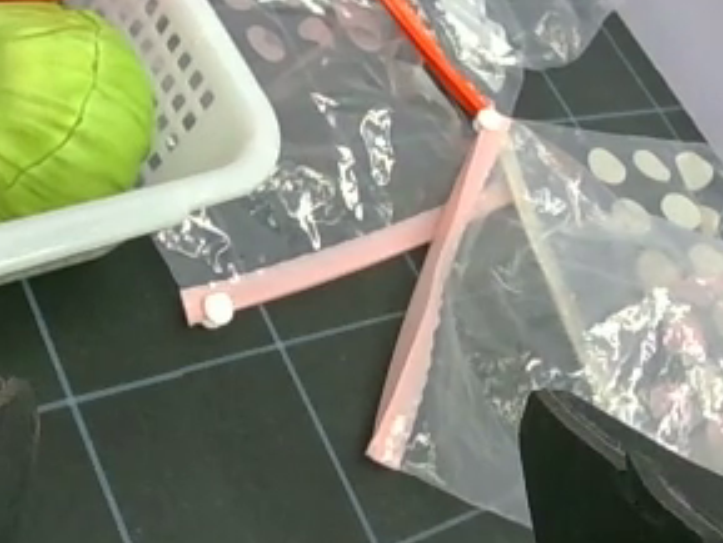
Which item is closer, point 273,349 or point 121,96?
point 121,96

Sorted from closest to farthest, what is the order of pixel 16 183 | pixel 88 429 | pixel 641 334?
1. pixel 16 183
2. pixel 88 429
3. pixel 641 334

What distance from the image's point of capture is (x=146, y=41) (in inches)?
16.57

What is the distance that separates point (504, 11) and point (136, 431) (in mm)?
426

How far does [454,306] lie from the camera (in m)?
0.527

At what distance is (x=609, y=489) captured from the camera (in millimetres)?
112

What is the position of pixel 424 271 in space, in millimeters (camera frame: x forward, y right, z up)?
(533, 33, 0)

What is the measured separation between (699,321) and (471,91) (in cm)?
20.1

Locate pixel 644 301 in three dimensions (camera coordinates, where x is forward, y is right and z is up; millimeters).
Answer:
(603, 169, -18)

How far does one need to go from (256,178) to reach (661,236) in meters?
0.372

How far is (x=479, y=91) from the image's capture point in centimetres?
65.2

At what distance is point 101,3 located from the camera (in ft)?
1.408

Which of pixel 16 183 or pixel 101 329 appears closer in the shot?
pixel 16 183

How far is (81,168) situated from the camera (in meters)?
0.367

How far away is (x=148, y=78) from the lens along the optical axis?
0.400m

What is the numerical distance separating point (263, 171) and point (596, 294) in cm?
28.3

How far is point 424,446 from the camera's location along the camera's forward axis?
47.3 cm

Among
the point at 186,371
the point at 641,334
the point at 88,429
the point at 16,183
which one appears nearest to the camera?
the point at 16,183

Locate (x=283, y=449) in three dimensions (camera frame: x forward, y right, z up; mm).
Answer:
(441, -35, -80)

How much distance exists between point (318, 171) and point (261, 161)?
0.530ft

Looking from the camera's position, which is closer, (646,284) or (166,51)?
(166,51)

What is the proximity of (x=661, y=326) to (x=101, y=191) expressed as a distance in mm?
352

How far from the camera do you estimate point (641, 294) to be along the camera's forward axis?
60.7 centimetres
